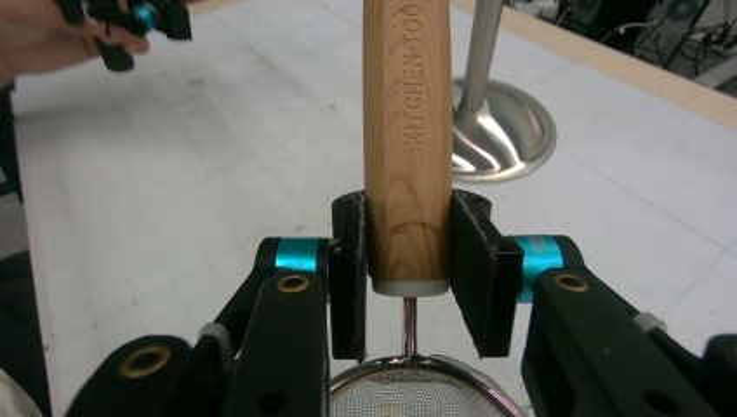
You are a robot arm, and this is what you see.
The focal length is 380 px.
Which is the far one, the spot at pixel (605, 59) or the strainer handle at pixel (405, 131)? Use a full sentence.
Comparing how far the spot at pixel (605, 59) and the strainer handle at pixel (405, 131) are from the camera, the farther is the spot at pixel (605, 59).

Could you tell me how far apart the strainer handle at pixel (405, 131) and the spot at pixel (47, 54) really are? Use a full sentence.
A straight line from the strainer handle at pixel (405, 131) to the spot at pixel (47, 54) would be 372 mm long.

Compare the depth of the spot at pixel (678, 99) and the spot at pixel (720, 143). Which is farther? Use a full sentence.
When the spot at pixel (678, 99) and the spot at pixel (720, 143) are compared by camera distance, the farther is the spot at pixel (678, 99).

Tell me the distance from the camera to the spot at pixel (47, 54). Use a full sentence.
From where the picture was taken, the spot at pixel (47, 54) is about 315 mm away.

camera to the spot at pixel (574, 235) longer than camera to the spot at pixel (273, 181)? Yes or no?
No.

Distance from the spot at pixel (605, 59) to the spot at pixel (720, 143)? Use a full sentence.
Measured in 3D, the distance from the spot at pixel (720, 143) to the spot at pixel (605, 59) is 155 mm.

